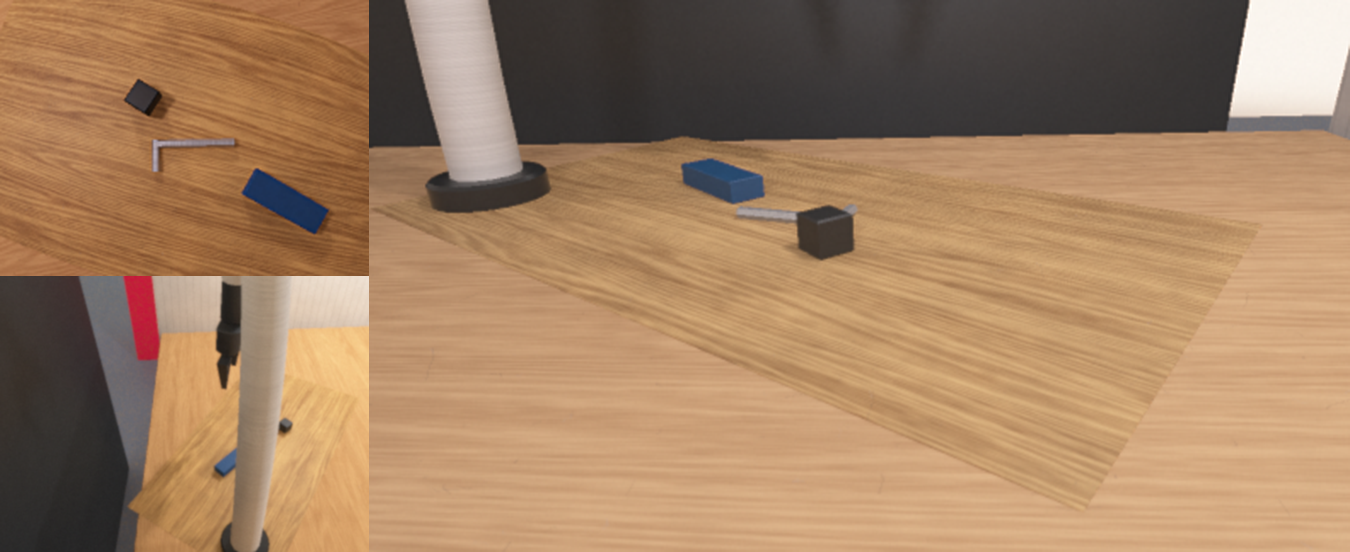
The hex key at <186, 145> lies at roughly 31.2 cm from the camera.
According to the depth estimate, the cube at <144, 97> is 30.0 cm from the camera.
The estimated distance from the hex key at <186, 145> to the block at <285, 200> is 11.0 cm.
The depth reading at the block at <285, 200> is 29.3 cm.
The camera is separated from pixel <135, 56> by 32.9 cm.
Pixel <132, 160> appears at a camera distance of 32.2 cm.
